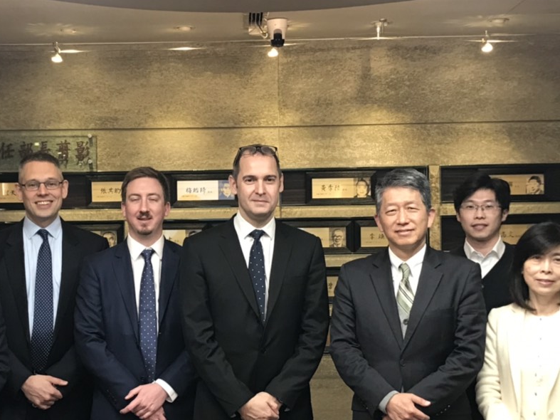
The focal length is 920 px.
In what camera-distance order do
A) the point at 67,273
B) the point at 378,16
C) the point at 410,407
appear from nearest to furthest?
the point at 410,407 → the point at 67,273 → the point at 378,16

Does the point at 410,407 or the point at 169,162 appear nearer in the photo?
the point at 410,407

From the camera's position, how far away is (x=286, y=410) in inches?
137

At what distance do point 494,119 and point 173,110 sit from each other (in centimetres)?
213

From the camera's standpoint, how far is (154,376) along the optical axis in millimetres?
3621

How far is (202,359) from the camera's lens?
3.44 metres

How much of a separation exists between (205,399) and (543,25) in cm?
366

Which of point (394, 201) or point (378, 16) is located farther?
point (378, 16)

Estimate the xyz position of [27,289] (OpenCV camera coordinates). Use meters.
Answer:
(-1.07, 0.34, 3.83)

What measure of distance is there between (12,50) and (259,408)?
3633 millimetres

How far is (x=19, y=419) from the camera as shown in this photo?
146 inches

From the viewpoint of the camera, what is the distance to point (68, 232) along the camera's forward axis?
3.99 meters

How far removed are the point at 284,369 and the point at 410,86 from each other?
3.23 m

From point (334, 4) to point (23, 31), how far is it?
1917mm

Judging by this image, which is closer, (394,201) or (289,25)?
(394,201)

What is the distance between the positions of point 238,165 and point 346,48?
279 centimetres

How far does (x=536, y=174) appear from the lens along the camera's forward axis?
250 inches

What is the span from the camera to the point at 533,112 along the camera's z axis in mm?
6247

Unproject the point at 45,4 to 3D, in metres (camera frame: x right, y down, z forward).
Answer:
(-1.27, -1.12, 4.95)

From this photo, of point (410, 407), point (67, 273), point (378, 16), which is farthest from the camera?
point (378, 16)

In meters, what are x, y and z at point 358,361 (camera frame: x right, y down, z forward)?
(0.29, 0.56, 3.40)

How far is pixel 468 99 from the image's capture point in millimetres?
6254

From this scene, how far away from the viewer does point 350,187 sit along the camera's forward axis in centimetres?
623
